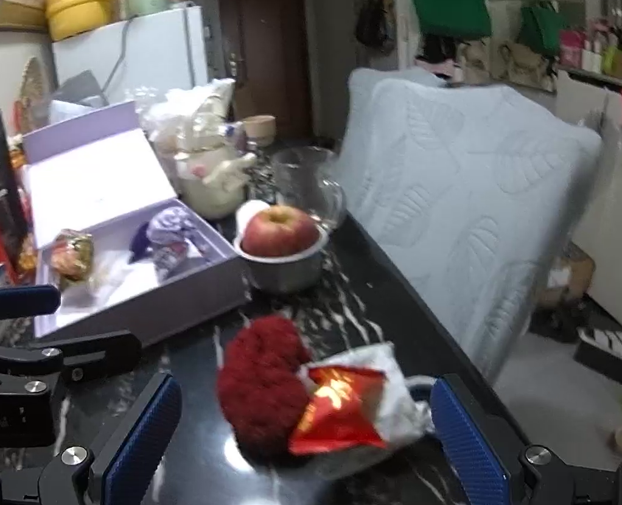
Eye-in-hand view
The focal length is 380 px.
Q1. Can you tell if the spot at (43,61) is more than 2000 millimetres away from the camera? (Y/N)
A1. N

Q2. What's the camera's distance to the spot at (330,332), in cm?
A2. The range from the camera to the spot at (330,332) is 34.6 centimetres.

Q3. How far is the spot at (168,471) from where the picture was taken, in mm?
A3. The z-distance from the camera to the spot at (168,471) is 221 millimetres.

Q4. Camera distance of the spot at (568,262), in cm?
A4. Measured from the camera, the spot at (568,262) is 127.8 centimetres away.

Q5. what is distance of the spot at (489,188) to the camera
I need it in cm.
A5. The camera sees the spot at (489,188) at a depth of 43.6 centimetres.

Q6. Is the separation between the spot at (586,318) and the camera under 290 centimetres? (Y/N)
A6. Y

